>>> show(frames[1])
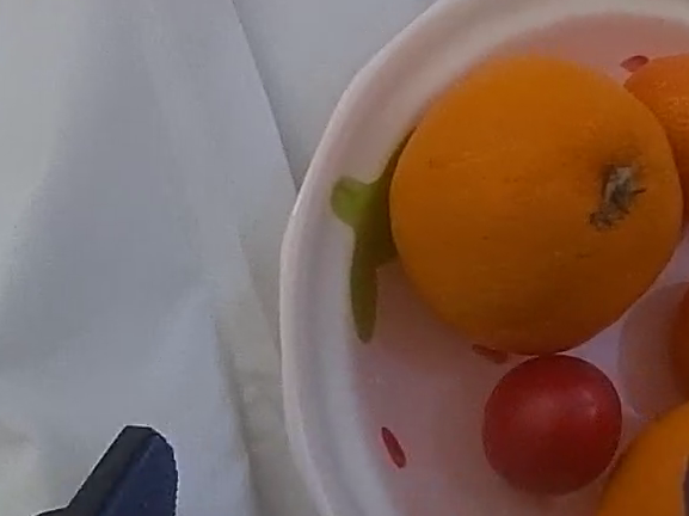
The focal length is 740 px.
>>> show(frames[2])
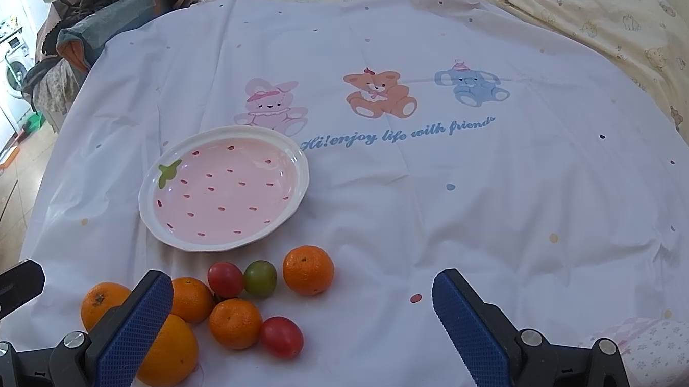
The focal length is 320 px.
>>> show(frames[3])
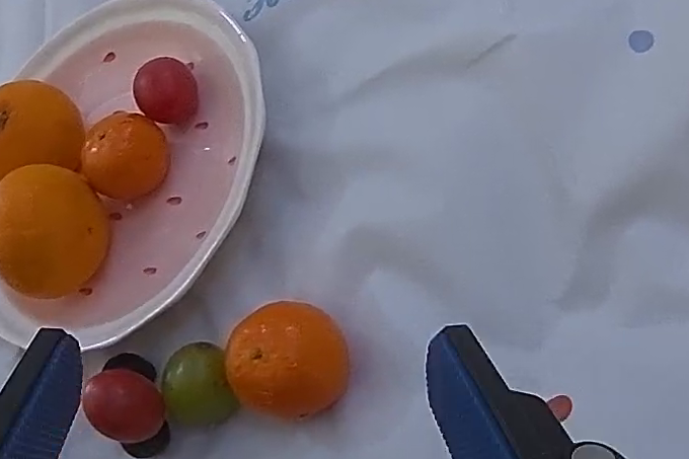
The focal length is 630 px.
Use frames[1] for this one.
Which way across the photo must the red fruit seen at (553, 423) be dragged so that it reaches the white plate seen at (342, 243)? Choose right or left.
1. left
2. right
1
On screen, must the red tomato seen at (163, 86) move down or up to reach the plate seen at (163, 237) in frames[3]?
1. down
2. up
1
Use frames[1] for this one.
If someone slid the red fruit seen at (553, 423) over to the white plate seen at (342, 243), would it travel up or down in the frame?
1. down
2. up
2
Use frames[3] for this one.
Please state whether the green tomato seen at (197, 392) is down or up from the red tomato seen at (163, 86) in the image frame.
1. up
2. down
2
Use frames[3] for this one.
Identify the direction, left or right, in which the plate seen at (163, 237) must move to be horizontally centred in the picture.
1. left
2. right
2
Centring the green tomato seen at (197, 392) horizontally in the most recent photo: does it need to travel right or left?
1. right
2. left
1
